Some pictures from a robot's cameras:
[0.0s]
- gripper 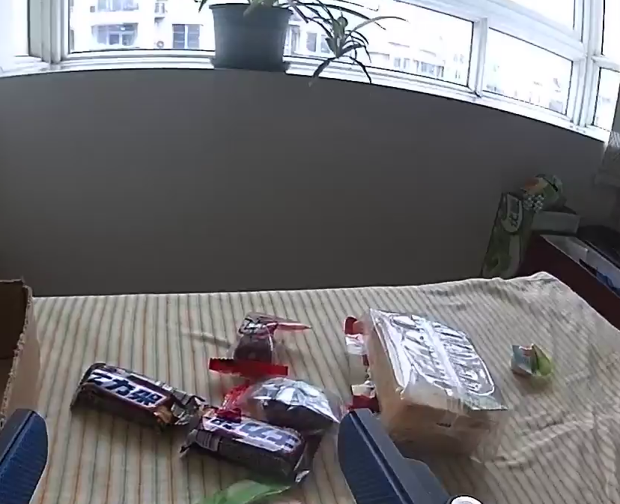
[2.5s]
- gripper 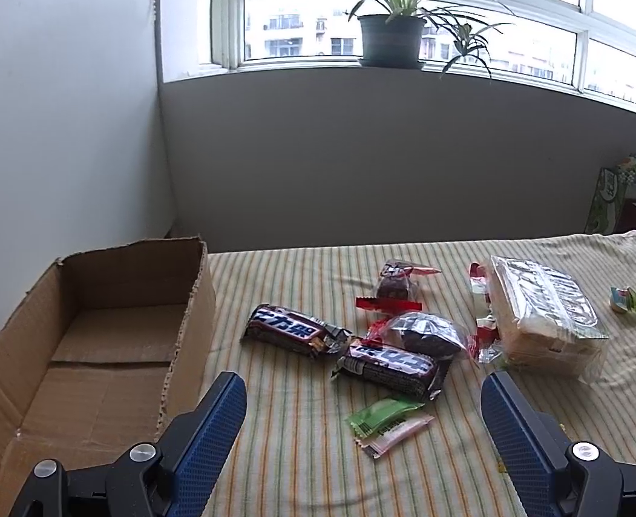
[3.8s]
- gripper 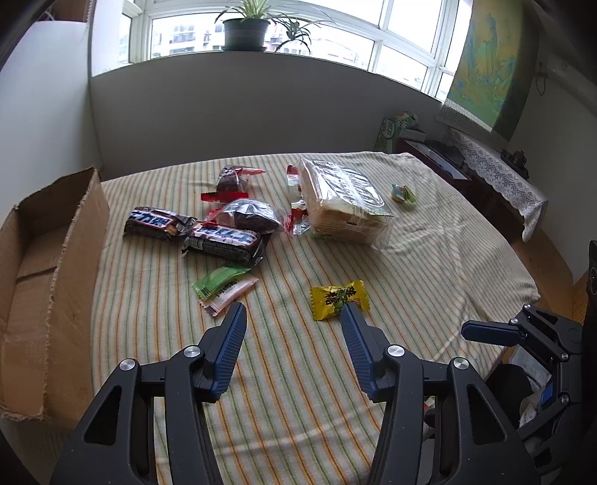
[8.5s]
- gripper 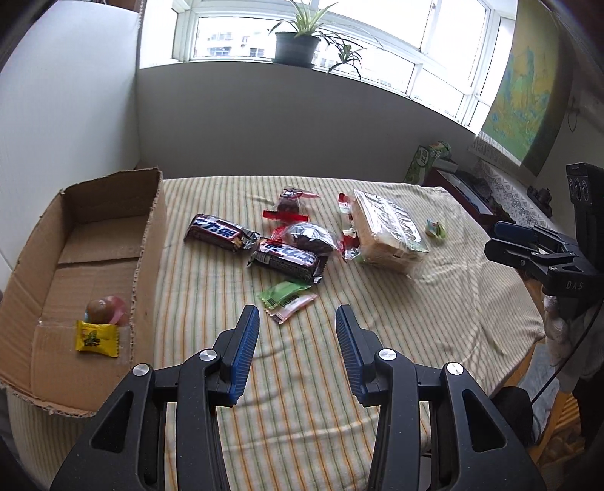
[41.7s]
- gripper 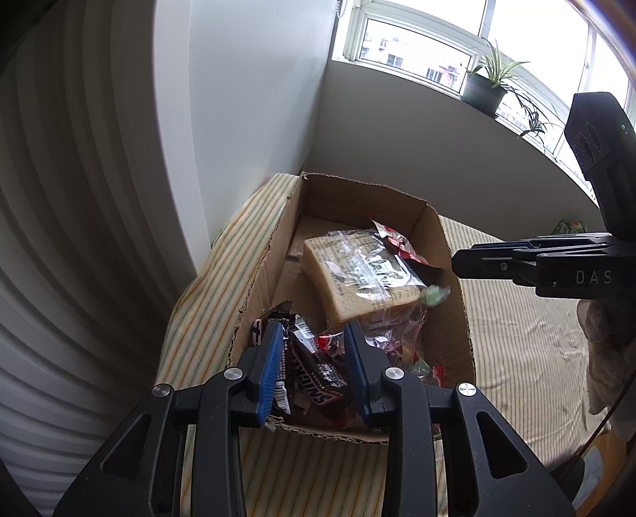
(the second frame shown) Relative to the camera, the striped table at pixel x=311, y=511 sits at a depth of seventeen centimetres.
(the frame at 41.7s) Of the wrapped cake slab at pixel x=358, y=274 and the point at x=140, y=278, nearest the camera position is the wrapped cake slab at pixel x=358, y=274.
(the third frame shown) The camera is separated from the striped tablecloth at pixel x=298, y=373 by fourteen centimetres.
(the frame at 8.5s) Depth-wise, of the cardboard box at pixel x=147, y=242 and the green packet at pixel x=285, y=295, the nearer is the cardboard box.
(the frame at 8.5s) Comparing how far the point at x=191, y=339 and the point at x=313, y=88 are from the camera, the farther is the point at x=313, y=88.
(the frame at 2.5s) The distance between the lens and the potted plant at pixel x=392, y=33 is sixty-seven centimetres.
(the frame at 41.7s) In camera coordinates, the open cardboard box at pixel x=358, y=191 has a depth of twenty-nine centimetres.
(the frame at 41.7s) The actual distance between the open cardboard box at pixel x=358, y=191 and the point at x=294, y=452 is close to twenty-eight centimetres.
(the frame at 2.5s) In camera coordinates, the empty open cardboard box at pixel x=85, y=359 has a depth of twenty-seven centimetres.
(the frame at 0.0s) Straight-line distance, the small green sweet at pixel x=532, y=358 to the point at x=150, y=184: sixty-six centimetres.
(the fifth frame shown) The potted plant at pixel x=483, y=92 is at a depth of forty-seven centimetres.
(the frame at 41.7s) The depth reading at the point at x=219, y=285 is twenty-three centimetres.
